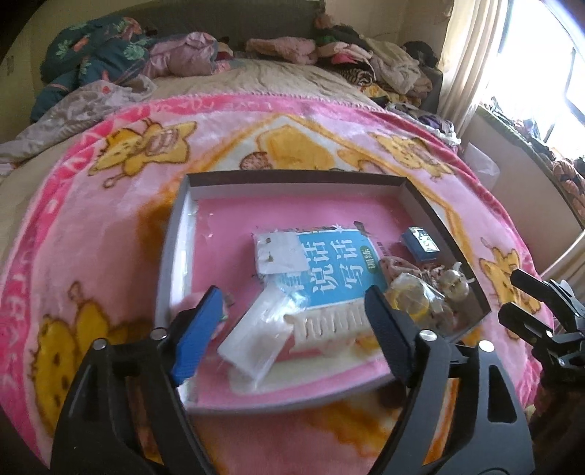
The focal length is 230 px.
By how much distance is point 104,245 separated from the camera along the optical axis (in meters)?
0.183

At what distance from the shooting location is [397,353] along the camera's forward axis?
0.071 metres

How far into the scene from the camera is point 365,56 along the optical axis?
1.134 metres

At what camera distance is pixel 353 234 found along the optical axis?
0.249m

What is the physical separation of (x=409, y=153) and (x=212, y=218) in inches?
18.55

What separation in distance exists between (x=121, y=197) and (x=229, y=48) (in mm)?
1644

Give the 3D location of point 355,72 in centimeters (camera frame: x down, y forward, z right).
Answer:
(-105.4, 116.5, 41.5)

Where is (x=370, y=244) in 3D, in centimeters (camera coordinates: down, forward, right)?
(1.2, 24.3, 8.8)

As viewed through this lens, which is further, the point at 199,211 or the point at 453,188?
the point at 453,188

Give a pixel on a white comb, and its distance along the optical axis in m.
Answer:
(329, 323), 0.142 m

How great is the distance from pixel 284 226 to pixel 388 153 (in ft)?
1.063

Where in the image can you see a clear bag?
[256,343]

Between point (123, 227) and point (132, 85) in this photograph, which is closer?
point (123, 227)

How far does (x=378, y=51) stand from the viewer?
119.2 centimetres

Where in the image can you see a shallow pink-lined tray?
[292, 175]

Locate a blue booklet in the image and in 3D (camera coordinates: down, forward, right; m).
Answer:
(336, 268), at (0.034, 0.215, 0.043)

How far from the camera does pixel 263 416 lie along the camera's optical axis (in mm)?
123

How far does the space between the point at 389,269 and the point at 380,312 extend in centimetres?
13.5

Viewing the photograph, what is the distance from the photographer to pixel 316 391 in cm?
13.8

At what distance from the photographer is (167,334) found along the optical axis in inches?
2.72

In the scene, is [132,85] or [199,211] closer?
[199,211]
